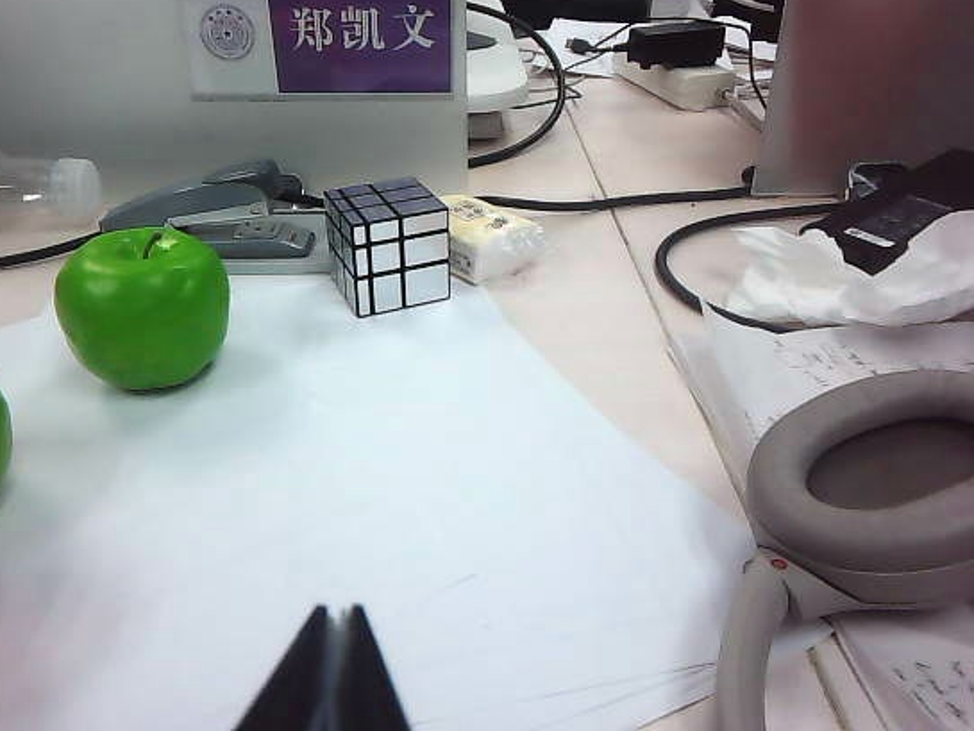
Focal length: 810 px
- width of the green apple at x=142, y=292 in scene (m): 0.076
- distance the white power strip at x=694, y=88 to the green apple at x=142, y=292 (m): 0.600
- the green apple at x=142, y=292/the white power strip at x=694, y=88 closer to camera: green apple
